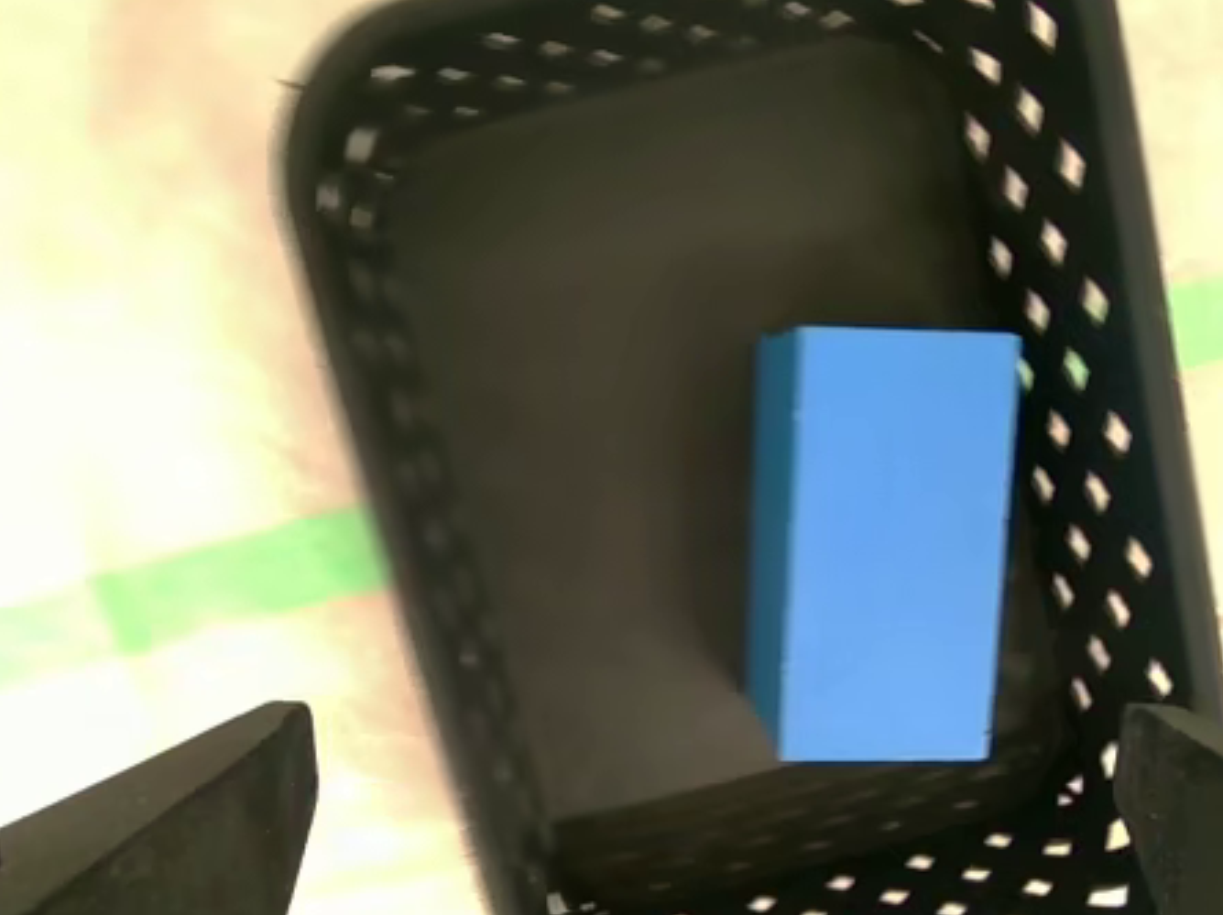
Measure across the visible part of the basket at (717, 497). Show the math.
True size ≈ 13.8 cm
Edges: (395, 581), (1175, 380)
Size in pixels = √((1175 - 395)² + (581 - 380)²) = 805 px
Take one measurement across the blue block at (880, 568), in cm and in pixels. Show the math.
True size ≈ 8.0 cm
Edges: (874, 760), (889, 331)
Size in pixels = √((889 - 874)² + (760 - 331)²) = 429 px
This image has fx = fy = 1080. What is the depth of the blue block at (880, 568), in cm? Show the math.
Distance from the camera = focal length · true size / size in pixels = 1080 · 8.0 / 429 = 20.1 cm
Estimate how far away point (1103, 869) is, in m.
0.221
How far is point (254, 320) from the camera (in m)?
0.227
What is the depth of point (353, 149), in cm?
19.0
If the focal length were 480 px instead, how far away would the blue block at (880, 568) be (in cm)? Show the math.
Distance from the camera = focal length · true size / size in pixels = 480 · 8.0 / 429 = 9.0 cm
